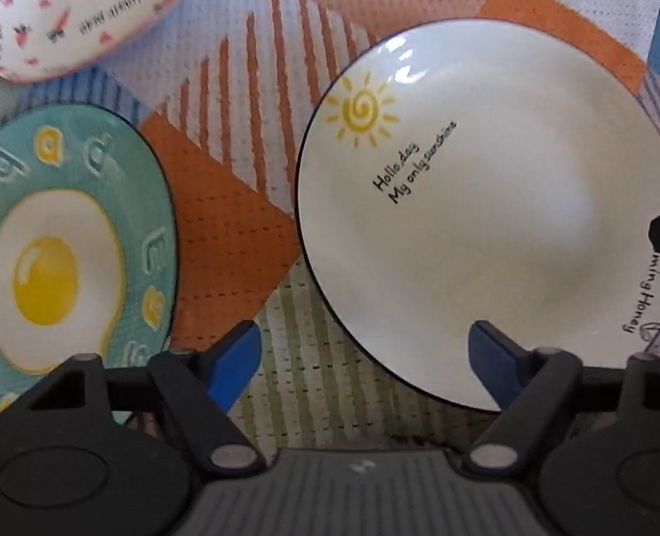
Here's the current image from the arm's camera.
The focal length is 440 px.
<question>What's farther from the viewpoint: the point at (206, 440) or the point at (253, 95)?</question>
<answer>the point at (253, 95)</answer>
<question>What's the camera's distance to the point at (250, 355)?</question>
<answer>about 12.8cm</answer>
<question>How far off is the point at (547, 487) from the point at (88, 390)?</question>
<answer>about 8.4cm</answer>
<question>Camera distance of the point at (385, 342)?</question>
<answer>about 18.5cm</answer>
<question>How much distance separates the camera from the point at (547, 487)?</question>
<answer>about 5.1cm</answer>
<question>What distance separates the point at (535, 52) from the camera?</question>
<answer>about 21.0cm</answer>
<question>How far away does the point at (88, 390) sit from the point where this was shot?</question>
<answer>about 7.9cm</answer>
